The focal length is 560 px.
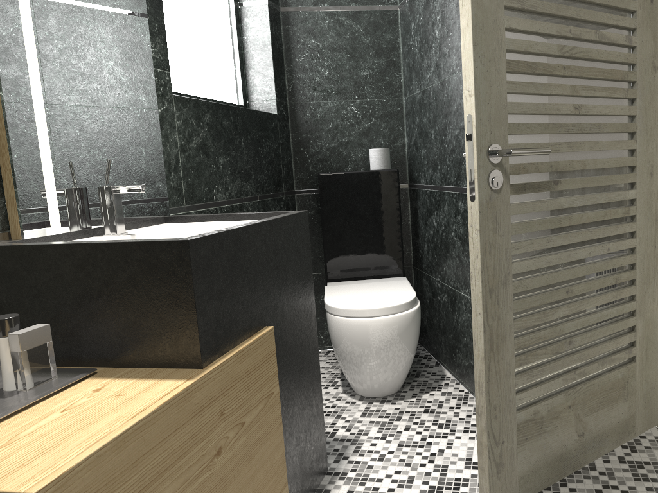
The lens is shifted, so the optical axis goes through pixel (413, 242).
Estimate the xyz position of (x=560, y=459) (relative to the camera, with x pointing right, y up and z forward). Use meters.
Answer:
(0.55, -0.81, 2.10)

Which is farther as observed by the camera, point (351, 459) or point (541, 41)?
point (351, 459)

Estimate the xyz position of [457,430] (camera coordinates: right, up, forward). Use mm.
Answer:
(198, -852, 2542)

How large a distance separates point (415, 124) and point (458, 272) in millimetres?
1031

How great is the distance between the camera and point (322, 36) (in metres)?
3.50

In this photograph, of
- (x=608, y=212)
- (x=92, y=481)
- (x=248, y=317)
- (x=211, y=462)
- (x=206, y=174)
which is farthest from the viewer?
(x=206, y=174)

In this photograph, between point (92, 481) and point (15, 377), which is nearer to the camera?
point (92, 481)

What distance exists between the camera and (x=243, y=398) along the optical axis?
1534 mm

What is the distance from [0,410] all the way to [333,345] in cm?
173

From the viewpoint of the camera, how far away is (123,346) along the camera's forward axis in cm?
142

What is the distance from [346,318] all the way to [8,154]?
1528mm

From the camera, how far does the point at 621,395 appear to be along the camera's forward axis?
7.56 feet

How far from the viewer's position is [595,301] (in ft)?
7.06

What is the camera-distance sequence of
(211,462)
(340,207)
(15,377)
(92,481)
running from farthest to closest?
(15,377), (340,207), (211,462), (92,481)

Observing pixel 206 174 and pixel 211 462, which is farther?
pixel 206 174

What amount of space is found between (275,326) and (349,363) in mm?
1055

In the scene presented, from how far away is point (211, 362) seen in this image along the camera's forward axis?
1.43m

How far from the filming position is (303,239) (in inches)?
81.3

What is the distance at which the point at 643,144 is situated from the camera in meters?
2.26

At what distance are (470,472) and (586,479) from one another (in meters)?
0.44

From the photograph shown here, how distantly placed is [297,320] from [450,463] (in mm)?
879

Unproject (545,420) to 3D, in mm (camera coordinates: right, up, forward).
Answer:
(478, -643, 2027)

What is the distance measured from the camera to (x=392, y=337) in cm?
271
